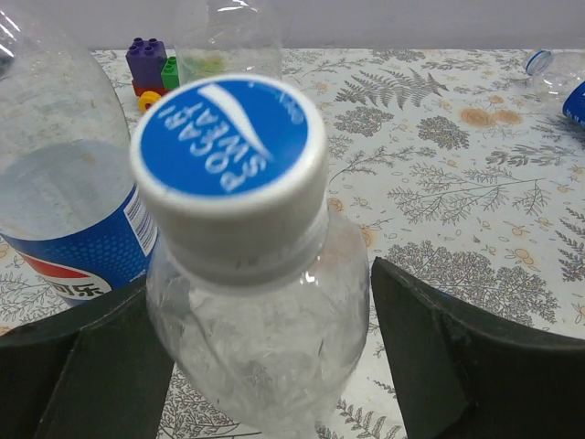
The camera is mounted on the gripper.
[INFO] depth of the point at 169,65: 0.39 metres
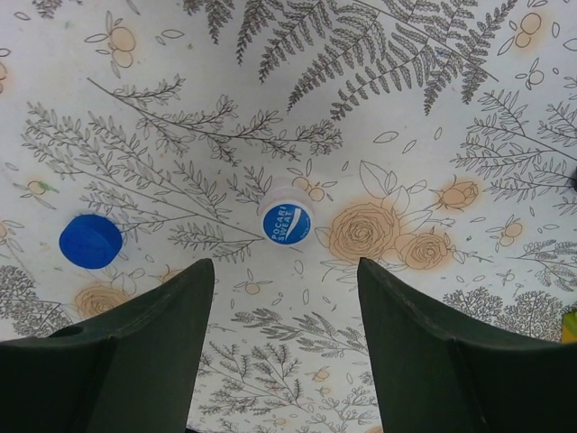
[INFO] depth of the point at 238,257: 0.21 metres
